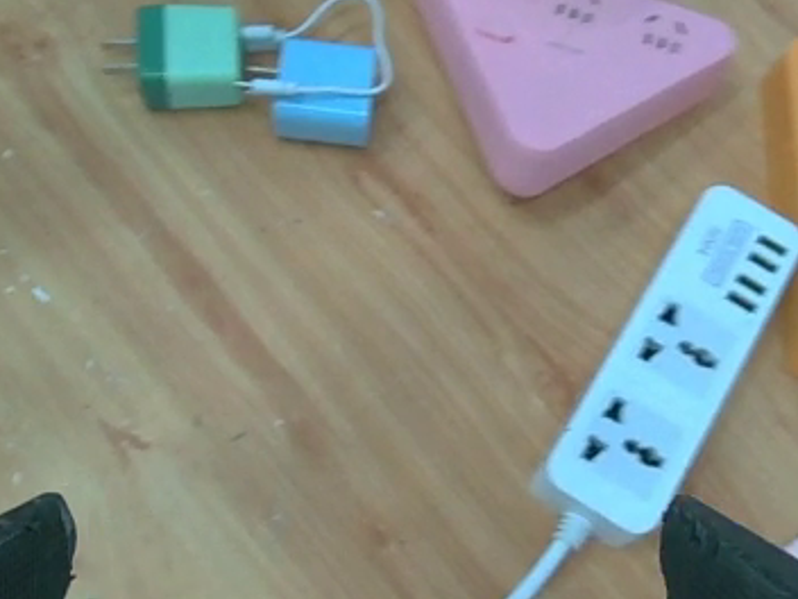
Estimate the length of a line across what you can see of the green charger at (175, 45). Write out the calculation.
Physical size: about 4.7 cm
Opposite edges: (175, 3), (175, 110)
Apparent size = 110 - 3 = 107 px
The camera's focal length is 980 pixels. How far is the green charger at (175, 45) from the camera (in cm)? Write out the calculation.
Depth = focal length * physical size / apparent size = 980 * 4.7 / 107 = 43.0 cm
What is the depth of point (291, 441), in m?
0.41
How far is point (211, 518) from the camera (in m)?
0.39
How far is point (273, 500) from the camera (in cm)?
39.7
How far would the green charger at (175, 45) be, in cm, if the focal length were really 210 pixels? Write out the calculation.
Depth = focal length * physical size / apparent size = 210 * 4.7 / 107 = 9.2 cm
